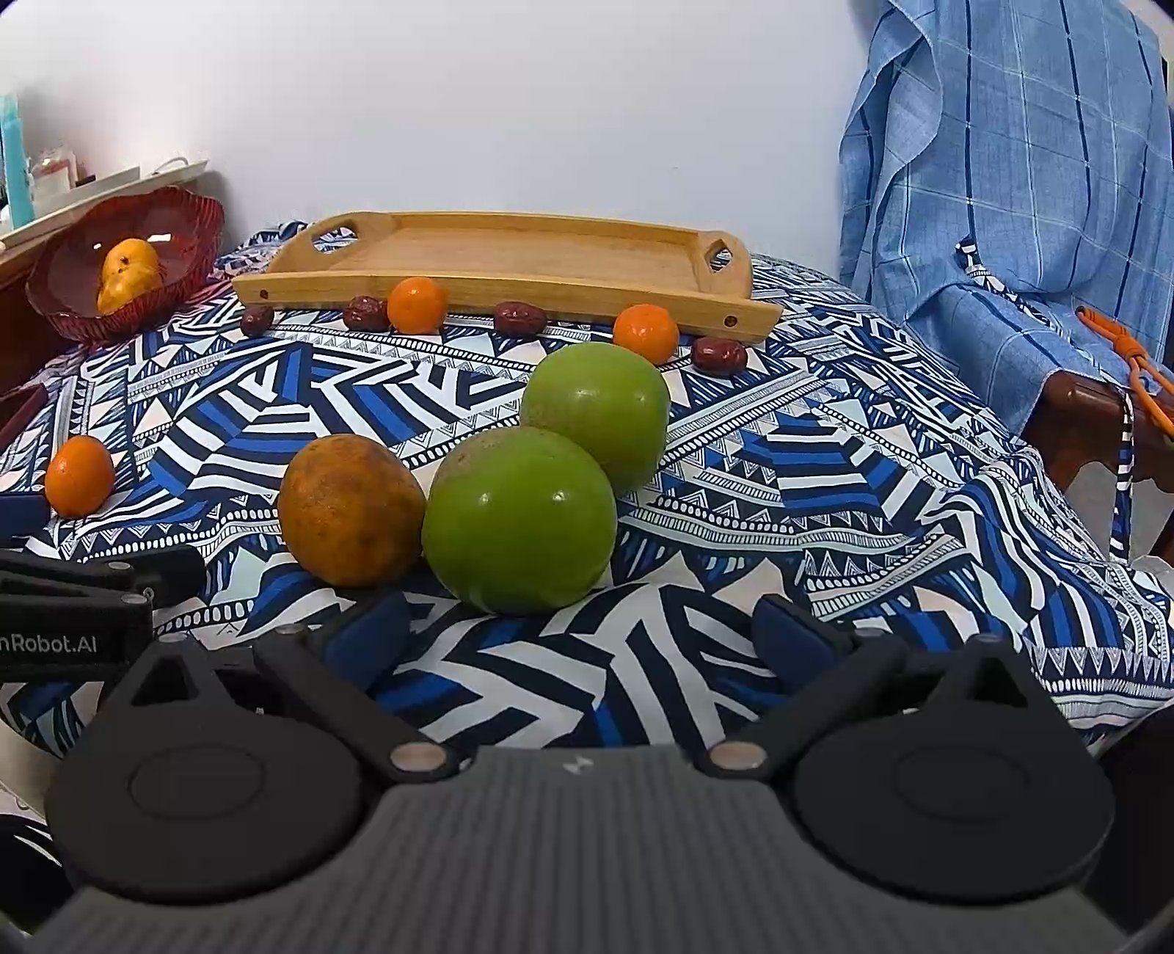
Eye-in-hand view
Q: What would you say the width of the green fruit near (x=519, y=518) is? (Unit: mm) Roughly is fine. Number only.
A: 52
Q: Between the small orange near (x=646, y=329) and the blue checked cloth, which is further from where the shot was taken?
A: blue checked cloth
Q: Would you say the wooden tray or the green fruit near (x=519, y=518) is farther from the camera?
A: wooden tray
